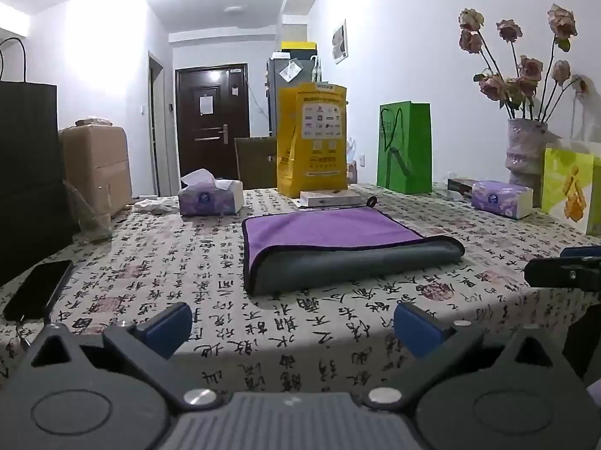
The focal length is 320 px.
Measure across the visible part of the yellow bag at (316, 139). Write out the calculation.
Real span: about 19.5 cm
Opposite edges: (277, 140), (346, 139)
Apparent span = sqrt((346 - 277)^2 + (140 - 139)^2) = 69 px
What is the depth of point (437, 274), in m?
0.37
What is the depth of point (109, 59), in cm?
240.5
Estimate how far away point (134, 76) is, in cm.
277.4
